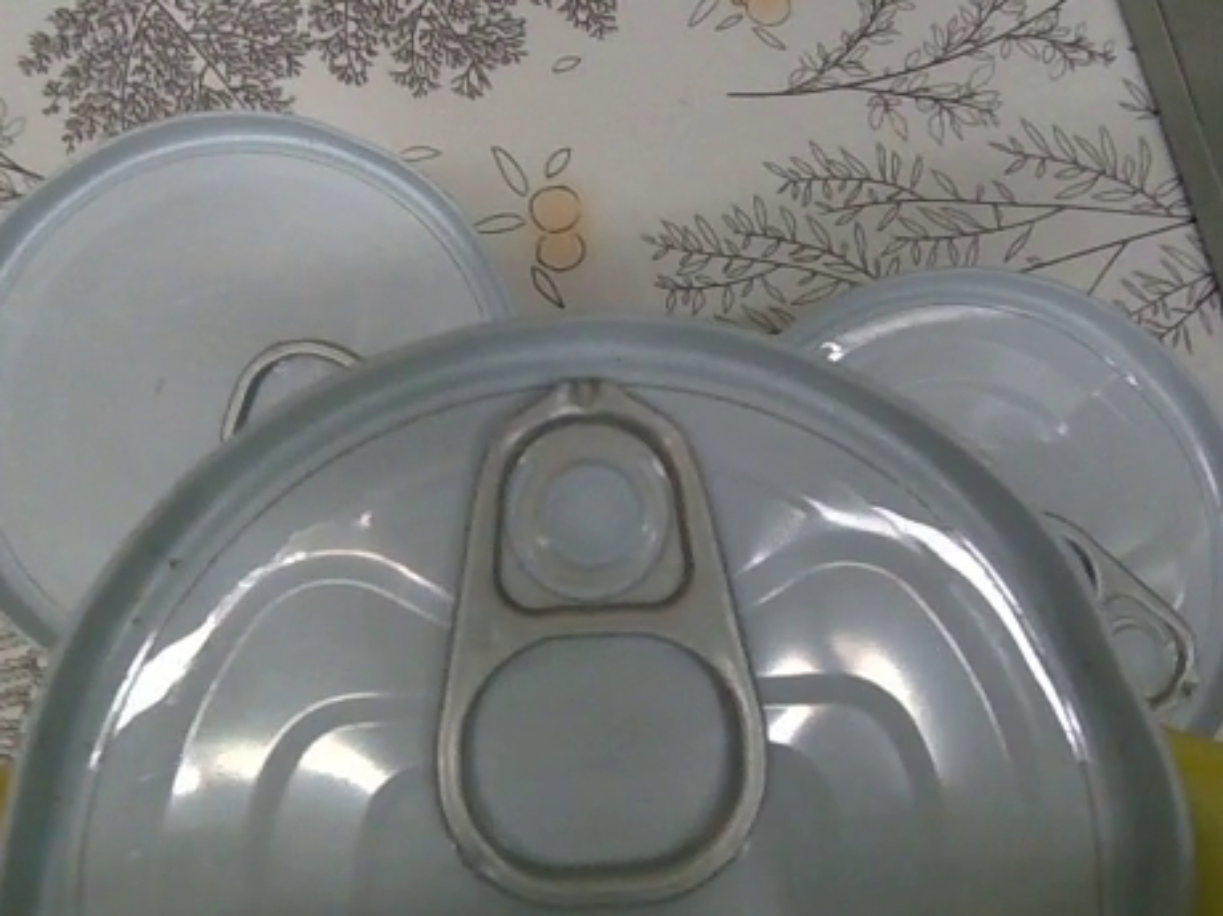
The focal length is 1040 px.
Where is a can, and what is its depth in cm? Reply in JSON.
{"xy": [587, 673], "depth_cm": 6.8}
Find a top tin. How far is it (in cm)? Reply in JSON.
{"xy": [210, 261], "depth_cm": 13.1}
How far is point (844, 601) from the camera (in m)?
0.071
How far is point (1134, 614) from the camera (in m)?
0.131
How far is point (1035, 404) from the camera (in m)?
0.134
